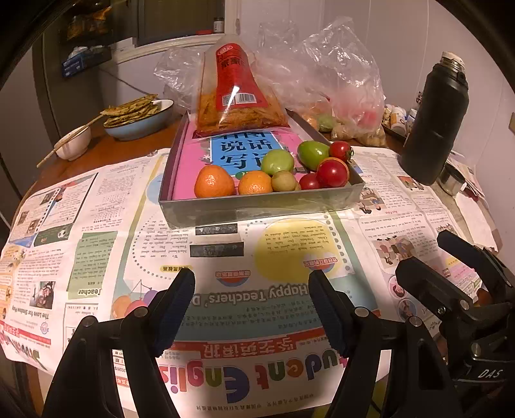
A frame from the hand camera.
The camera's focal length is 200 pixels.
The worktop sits 19 cm from the camera.
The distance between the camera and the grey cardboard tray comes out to 19 cm.
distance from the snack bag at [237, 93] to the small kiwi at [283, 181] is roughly 22 cm
